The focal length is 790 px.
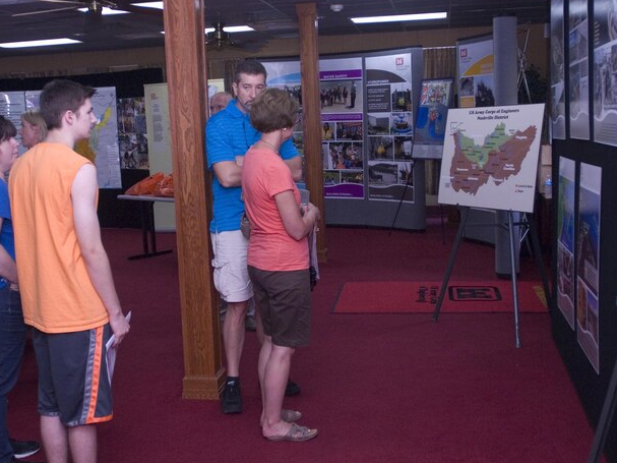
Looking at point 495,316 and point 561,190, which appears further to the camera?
point 495,316

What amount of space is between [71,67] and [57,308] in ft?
38.5

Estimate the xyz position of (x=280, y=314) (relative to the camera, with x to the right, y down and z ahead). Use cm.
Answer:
(-12, 34, 327)

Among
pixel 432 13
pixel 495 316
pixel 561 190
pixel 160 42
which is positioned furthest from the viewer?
pixel 160 42

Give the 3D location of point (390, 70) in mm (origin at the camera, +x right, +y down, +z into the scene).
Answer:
(1024, -2011, 9958)

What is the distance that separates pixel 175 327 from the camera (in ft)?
18.4

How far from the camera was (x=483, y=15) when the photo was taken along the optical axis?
420 inches

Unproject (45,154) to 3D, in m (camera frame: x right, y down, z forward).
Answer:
(-0.83, -0.24, 2.46)

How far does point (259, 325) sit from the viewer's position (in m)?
3.54

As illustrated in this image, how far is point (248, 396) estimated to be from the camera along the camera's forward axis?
13.4 ft

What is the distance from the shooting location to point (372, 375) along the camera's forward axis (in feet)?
14.4

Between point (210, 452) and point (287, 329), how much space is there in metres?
0.64

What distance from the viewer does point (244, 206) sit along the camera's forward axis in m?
3.70

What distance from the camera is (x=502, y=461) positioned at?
3.24 meters

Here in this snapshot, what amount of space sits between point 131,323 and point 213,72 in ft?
26.3

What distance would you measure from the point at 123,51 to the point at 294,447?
1082 cm

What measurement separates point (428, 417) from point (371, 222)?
264 inches

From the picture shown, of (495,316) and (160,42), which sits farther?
(160,42)

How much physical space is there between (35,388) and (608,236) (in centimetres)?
302

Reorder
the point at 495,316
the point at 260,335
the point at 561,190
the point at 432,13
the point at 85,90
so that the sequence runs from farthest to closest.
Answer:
1. the point at 432,13
2. the point at 495,316
3. the point at 561,190
4. the point at 260,335
5. the point at 85,90

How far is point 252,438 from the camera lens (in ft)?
11.5

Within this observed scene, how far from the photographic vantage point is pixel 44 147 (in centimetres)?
248

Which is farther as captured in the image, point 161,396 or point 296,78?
point 296,78
